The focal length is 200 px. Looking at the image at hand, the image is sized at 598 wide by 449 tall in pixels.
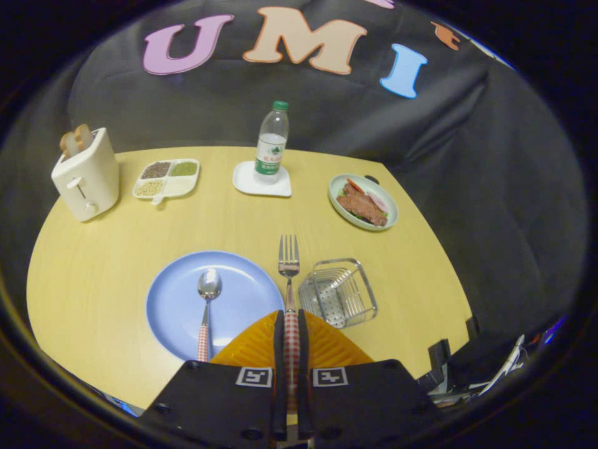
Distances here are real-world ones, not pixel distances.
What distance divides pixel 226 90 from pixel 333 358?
77.2cm

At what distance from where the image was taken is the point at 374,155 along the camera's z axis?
85.9cm

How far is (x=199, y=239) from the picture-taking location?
36.2cm

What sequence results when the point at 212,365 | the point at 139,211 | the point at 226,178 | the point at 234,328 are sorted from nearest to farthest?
the point at 212,365, the point at 234,328, the point at 139,211, the point at 226,178

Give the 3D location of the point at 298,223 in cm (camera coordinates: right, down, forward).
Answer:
(-0.1, -0.2, 45.7)

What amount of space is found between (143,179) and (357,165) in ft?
2.40

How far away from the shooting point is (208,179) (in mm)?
484

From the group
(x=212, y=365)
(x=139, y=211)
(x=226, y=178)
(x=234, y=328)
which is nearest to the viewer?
(x=212, y=365)

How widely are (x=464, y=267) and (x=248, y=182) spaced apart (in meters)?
1.02

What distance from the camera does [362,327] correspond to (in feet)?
1.01

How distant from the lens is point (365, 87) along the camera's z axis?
1.879 ft

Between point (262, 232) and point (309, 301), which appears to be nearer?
point (309, 301)

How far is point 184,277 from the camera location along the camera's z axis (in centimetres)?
28.9

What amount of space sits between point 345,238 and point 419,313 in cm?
26.6

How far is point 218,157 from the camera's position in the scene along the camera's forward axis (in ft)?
1.85

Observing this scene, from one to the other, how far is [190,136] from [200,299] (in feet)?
2.19

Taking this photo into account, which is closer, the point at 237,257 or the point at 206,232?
the point at 237,257

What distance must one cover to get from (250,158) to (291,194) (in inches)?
8.67

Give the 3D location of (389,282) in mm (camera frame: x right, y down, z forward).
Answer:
(199, 142, 398)

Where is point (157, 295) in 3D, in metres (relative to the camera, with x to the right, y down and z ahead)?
(-0.221, 0.125, 0.244)

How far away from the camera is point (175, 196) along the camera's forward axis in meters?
0.40

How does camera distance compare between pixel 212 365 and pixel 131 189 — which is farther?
pixel 131 189

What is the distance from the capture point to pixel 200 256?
306 mm
